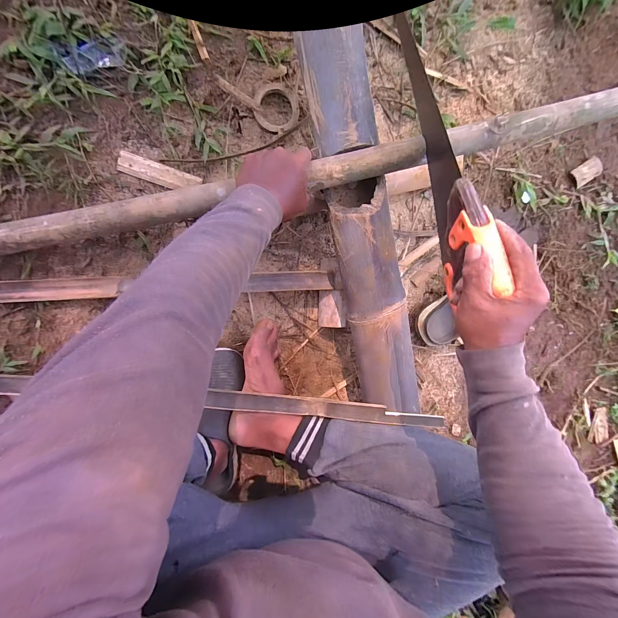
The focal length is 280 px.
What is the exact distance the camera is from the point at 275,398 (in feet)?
1.515

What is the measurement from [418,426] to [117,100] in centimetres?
75.1

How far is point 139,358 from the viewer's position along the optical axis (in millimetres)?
173

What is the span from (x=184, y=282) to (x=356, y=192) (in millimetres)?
360

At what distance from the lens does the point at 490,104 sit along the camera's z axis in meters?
0.600

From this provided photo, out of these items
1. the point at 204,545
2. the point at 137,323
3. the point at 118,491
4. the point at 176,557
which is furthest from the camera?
the point at 204,545

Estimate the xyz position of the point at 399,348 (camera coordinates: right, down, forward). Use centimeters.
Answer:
(14.8, 6.4, 46.3)

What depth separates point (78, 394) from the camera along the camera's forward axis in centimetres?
15.0

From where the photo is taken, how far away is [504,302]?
0.274m

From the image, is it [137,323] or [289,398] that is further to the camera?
[289,398]

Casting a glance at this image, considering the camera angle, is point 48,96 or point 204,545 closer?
point 204,545

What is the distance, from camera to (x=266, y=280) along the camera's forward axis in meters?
0.522

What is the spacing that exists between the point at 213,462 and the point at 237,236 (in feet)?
1.180

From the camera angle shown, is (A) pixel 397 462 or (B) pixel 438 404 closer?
(A) pixel 397 462

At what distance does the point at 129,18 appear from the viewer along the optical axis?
0.485 metres

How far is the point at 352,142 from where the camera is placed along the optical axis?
404 mm

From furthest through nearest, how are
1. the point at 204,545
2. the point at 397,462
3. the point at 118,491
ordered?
the point at 397,462, the point at 204,545, the point at 118,491

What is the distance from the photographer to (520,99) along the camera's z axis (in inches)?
23.98

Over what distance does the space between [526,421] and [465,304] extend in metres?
0.124

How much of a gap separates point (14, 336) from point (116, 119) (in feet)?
1.367

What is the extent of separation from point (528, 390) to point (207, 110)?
640mm

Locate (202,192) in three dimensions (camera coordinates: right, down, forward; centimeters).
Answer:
(-15.5, -17.0, 41.4)

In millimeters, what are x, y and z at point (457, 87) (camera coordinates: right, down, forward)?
(307, -457, 587)
